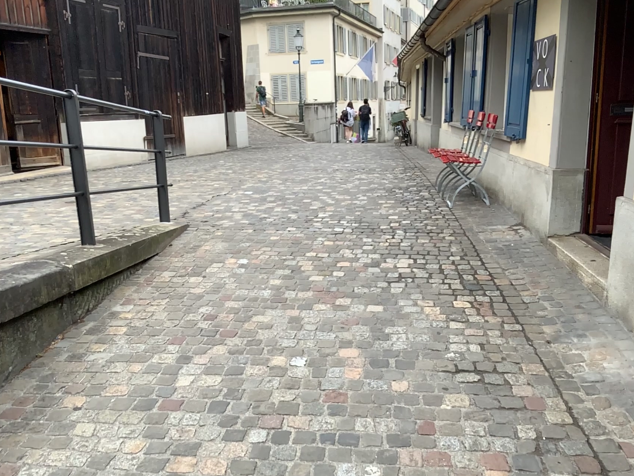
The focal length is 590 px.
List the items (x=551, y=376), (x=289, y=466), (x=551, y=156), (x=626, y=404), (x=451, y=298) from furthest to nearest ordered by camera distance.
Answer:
1. (x=551, y=156)
2. (x=451, y=298)
3. (x=551, y=376)
4. (x=626, y=404)
5. (x=289, y=466)

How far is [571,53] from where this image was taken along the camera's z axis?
13.6ft

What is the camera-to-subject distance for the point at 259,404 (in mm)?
2543

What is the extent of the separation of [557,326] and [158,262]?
278cm

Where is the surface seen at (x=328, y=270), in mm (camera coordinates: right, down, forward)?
(84, 234, 4204)

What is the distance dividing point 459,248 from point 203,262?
1975mm

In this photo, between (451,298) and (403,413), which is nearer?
(403,413)

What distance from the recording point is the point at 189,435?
2344 mm

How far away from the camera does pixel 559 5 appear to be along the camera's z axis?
4.17 meters

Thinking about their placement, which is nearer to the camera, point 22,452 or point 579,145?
point 22,452

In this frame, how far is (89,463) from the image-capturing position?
2189 millimetres

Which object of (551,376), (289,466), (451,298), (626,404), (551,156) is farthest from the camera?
(551,156)

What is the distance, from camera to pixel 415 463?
7.01 feet

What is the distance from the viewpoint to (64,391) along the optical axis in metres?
2.70

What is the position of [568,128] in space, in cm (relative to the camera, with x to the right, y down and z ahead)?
(181, -79, 426)

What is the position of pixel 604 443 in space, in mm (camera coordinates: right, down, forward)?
(1079, 771, 2206)

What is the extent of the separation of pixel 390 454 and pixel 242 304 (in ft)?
5.44

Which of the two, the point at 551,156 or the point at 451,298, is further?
the point at 551,156

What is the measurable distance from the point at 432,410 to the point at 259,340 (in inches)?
41.4

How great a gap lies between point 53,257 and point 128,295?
60cm

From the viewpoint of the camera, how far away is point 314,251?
4.67 meters

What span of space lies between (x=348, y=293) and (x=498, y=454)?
5.68 ft

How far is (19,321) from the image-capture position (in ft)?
9.62
